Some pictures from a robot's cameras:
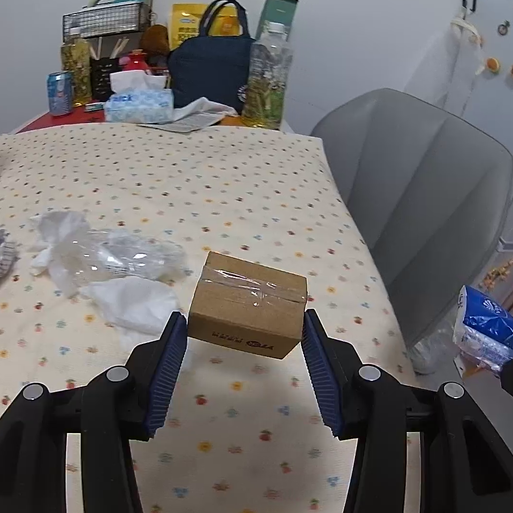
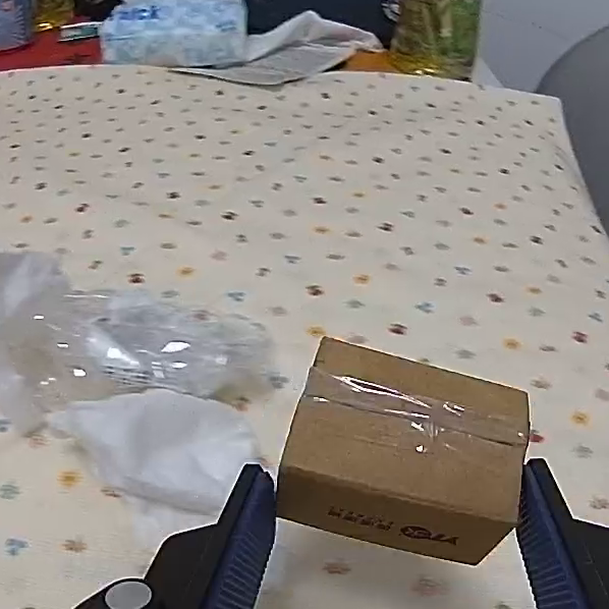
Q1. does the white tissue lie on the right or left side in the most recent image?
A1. left

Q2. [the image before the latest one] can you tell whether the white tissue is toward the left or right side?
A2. left

